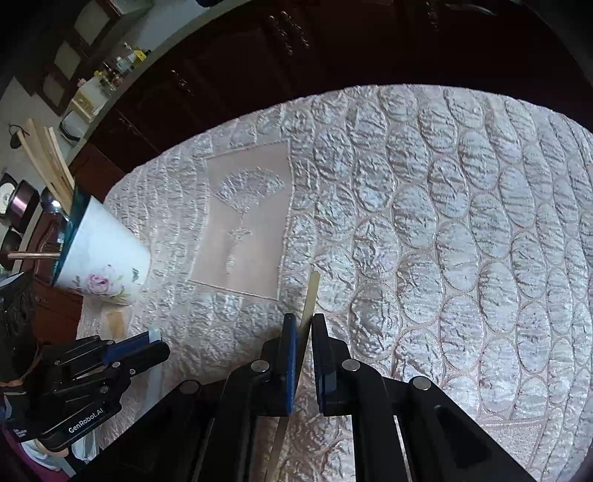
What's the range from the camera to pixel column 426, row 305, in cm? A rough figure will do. 12
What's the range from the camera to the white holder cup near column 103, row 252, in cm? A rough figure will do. 18
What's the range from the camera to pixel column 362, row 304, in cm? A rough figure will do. 13
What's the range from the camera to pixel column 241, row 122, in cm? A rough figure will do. 19
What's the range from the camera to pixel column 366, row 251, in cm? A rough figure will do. 15
